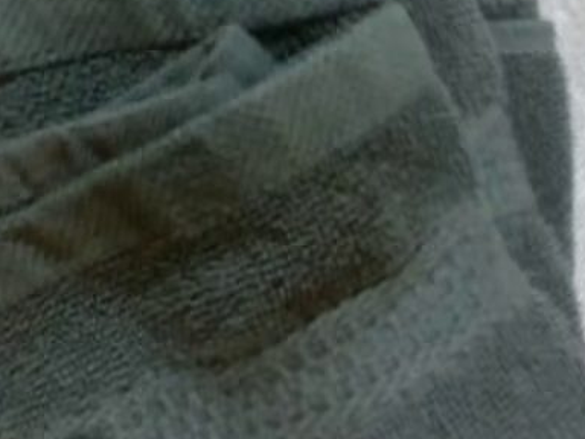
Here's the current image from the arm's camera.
(1) What's the 3D distance point (137, 330) to point (310, 185)?
Solution: Close to 4.8 centimetres.
(2) Could you estimate how far point (267, 290) is from the camera?
Solution: Roughly 19.3 centimetres from the viewpoint.
(3) What is the Euclidean distance between point (182, 371) and point (517, 397)?
Solution: 7.2 centimetres
(4) camera to point (310, 185) distance pls
Solution: Roughly 18.8 centimetres from the viewpoint.
